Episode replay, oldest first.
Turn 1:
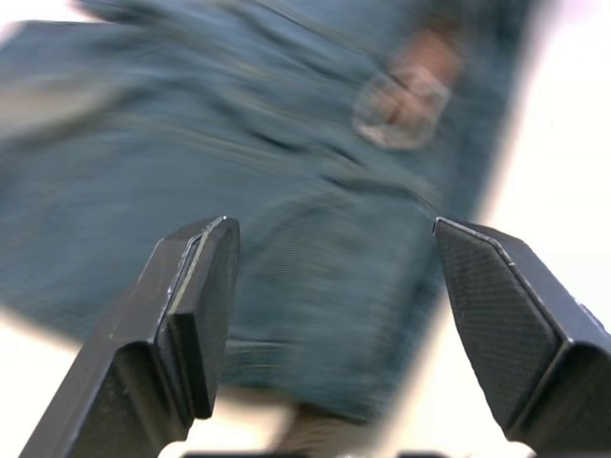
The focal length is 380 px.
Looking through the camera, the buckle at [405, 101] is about 26 cm away.
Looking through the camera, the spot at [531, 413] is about 7 cm away.
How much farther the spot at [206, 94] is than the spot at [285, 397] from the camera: 13 cm.
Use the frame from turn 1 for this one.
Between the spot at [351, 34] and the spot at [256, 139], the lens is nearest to the spot at [256, 139].
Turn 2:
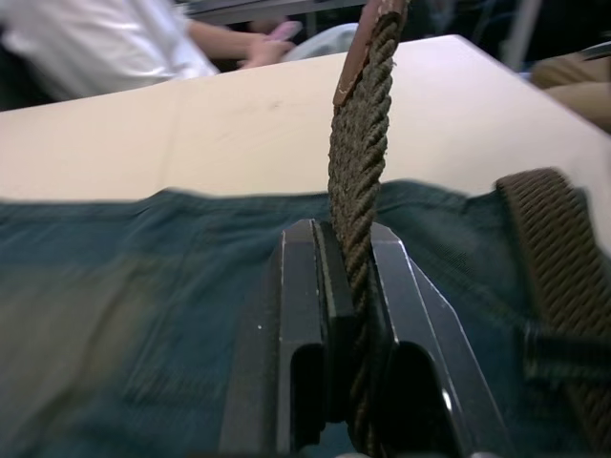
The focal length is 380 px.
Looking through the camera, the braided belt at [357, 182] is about 7 cm away.
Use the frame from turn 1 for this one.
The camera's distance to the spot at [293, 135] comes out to 26 cm.
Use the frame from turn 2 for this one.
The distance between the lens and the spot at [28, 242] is 30 cm.
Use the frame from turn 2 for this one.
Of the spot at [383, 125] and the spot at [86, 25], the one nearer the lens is the spot at [383, 125].
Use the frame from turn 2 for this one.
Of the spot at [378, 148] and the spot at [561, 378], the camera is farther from the spot at [561, 378].
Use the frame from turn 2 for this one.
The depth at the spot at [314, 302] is 6 cm.
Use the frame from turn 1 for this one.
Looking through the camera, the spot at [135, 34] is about 34 cm away.
